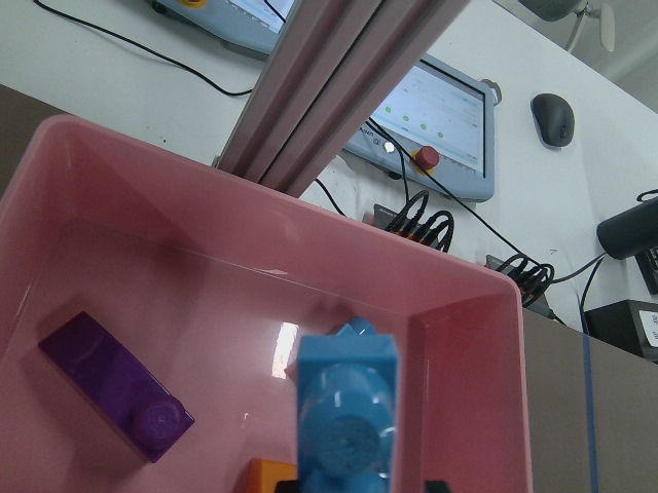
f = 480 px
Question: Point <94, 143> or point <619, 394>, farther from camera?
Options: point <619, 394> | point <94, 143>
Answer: point <619, 394>

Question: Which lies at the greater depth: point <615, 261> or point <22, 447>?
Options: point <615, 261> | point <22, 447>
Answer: point <615, 261>

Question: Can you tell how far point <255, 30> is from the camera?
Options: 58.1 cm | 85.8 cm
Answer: 58.1 cm

